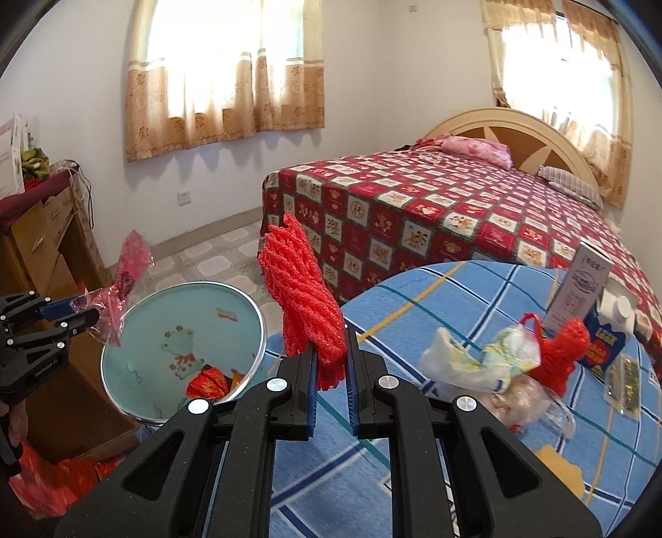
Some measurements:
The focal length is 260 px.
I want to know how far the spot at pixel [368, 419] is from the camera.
~6.2 cm.
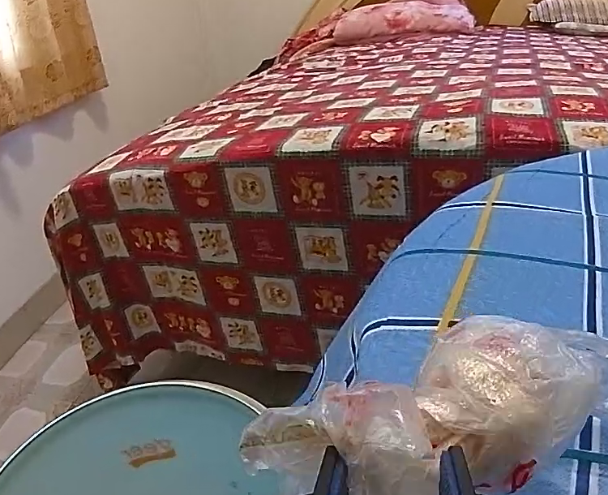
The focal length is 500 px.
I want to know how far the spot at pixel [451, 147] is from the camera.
~63.0 cm.
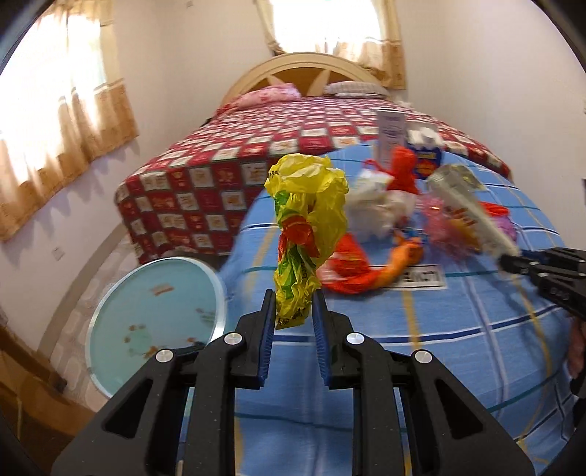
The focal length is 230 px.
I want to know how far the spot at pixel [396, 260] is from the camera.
~21.0 cm.
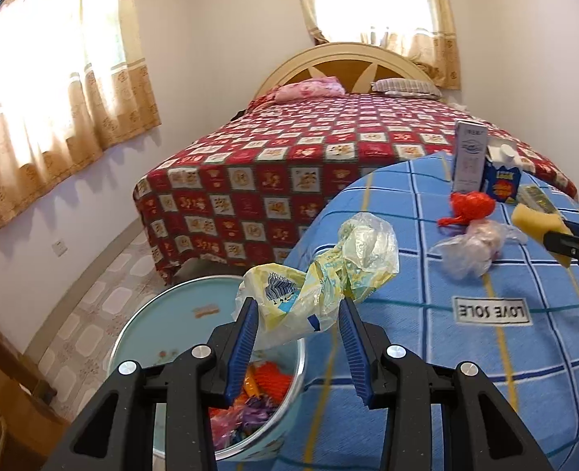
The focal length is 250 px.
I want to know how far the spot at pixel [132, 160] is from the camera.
~164.4 cm.
